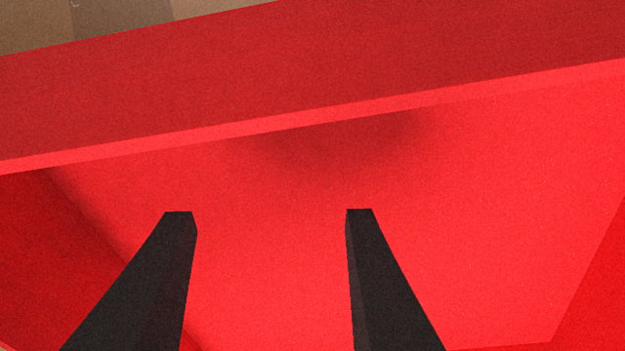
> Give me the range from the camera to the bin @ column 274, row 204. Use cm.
Approx. 20.5 cm
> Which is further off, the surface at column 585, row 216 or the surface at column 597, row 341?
The surface at column 597, row 341
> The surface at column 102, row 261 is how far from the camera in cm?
Approx. 21.8 cm
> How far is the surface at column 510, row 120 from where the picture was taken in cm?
Approx. 17.0 cm
